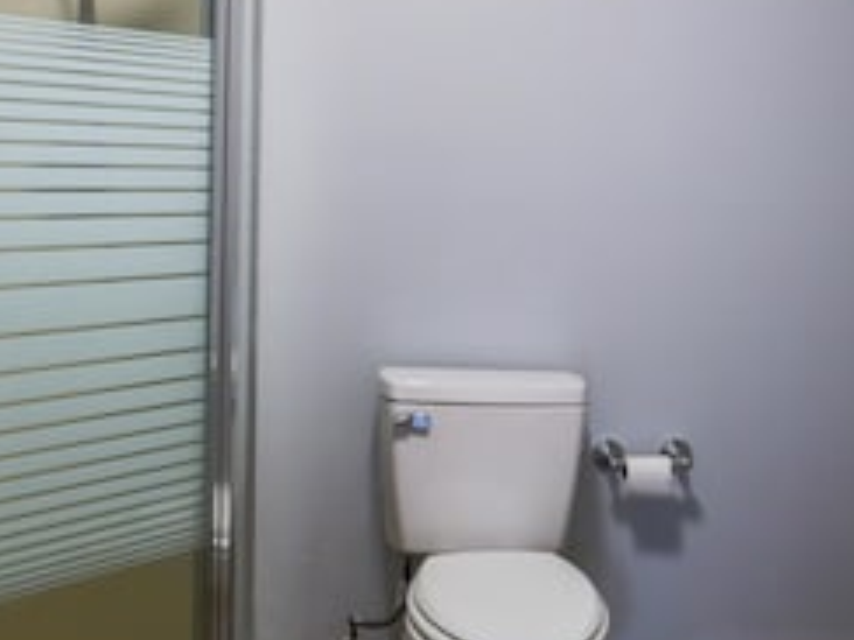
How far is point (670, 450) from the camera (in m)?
1.917
